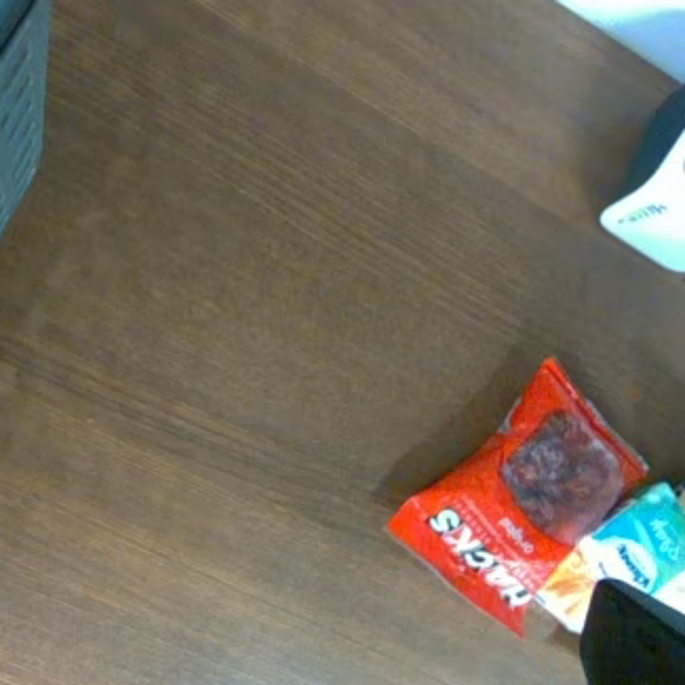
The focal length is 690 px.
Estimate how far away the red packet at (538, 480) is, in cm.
47.8
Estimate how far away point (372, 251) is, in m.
0.474
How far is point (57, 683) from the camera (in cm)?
42.1
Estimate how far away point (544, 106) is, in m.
0.506
